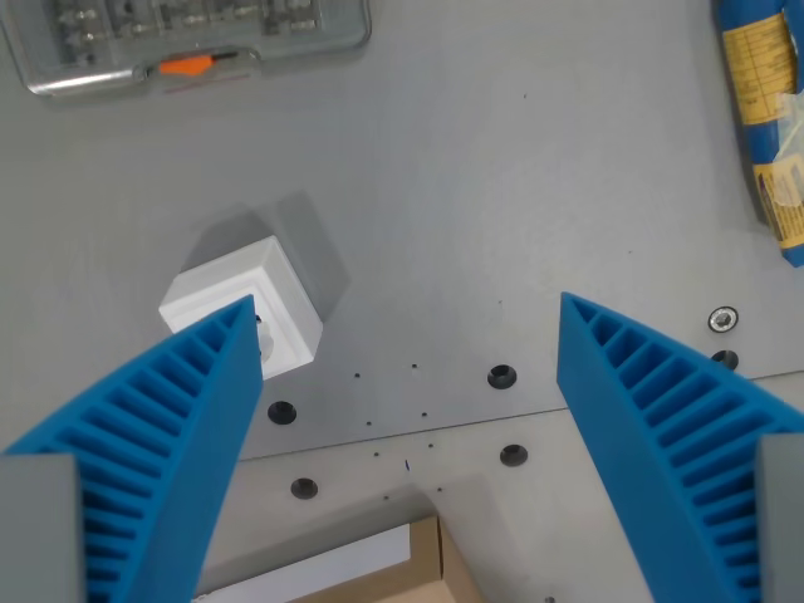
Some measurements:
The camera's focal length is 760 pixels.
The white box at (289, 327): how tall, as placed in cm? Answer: 5.1 centimeters
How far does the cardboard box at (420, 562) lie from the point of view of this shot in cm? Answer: 47.8 centimeters
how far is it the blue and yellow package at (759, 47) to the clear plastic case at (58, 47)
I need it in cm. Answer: 33.5 centimeters
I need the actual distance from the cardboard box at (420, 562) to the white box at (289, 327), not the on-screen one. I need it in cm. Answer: 18.2 centimeters
